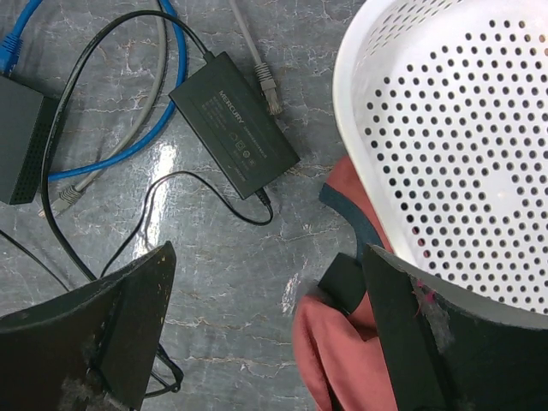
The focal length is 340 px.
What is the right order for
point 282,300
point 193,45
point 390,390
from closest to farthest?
point 390,390
point 193,45
point 282,300

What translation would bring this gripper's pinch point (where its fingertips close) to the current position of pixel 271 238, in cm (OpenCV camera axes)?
(0.2, 0.9, 16.7)

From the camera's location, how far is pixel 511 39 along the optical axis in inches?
10.74

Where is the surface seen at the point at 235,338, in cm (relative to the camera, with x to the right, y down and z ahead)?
(-3.7, 13.1, 33.2)

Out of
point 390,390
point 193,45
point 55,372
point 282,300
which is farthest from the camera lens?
point 282,300

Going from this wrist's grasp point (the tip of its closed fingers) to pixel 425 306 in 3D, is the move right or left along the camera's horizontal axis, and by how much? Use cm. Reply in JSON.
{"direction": "right", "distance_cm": 4.3}

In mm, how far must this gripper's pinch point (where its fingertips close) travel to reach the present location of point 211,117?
157

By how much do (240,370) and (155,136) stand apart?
244 mm

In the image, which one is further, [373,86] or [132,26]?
[132,26]

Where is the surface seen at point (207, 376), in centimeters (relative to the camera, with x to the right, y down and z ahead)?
(-6.6, 17.3, 33.9)

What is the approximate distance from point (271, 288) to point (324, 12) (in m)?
0.252

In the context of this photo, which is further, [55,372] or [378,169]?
[378,169]

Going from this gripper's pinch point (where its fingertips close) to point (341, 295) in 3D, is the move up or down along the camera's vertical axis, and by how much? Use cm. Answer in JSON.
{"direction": "down", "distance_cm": 6.0}

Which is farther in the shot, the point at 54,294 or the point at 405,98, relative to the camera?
the point at 54,294

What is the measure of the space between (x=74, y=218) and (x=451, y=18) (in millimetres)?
378

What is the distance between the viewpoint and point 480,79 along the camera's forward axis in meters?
0.274

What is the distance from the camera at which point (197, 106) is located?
267 mm

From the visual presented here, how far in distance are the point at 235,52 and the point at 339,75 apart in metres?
0.138

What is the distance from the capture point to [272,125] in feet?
0.875

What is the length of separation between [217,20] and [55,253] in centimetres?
27.1

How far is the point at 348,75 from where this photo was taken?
0.632 ft

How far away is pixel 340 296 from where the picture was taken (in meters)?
0.304

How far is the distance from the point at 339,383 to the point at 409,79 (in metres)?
0.263

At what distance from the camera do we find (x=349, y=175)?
284mm

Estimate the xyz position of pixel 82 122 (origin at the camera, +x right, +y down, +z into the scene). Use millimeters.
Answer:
(-177, -78, 310)

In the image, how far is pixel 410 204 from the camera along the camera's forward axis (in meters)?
0.290

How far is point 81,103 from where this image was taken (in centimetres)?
30.8
